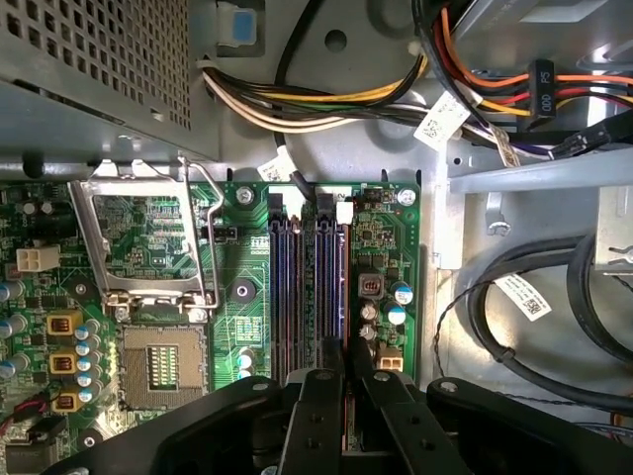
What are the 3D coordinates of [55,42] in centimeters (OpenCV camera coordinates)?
(-4.6, -3.5, 6.8)

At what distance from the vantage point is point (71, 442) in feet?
0.611

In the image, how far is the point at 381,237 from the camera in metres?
0.175

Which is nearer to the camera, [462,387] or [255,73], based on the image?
[462,387]

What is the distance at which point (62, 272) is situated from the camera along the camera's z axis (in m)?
0.177

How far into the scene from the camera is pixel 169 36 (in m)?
0.122

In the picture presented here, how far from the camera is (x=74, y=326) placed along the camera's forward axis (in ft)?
0.571

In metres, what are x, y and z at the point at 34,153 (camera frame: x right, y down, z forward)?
(-0.110, -0.034, 0.151)

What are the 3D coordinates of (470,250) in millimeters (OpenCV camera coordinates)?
(74, 4, 189)

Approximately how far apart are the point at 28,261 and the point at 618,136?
0.687 ft

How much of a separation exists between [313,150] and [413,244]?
63mm

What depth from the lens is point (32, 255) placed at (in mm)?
165

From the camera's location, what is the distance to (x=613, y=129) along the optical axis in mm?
90

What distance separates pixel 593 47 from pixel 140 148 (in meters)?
0.159

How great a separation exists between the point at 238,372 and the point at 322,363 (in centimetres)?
5.6

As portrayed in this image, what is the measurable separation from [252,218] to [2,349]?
0.134 metres

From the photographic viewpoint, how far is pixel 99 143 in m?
0.118

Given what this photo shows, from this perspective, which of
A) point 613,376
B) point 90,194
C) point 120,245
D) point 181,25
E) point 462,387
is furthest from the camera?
point 613,376

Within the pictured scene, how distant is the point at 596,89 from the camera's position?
156mm

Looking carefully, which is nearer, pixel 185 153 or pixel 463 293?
pixel 185 153

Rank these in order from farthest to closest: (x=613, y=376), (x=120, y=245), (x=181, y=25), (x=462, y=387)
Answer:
(x=613, y=376)
(x=120, y=245)
(x=181, y=25)
(x=462, y=387)

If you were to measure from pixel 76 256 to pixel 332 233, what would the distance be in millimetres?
118
